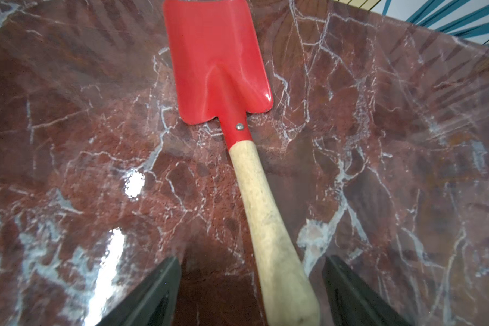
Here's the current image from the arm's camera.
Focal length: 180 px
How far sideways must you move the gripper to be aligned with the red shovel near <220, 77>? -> left: 2.4 cm
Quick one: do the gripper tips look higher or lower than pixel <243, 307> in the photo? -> higher
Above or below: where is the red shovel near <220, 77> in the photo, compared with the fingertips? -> above
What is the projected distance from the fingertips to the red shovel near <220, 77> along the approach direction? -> 8.2 cm
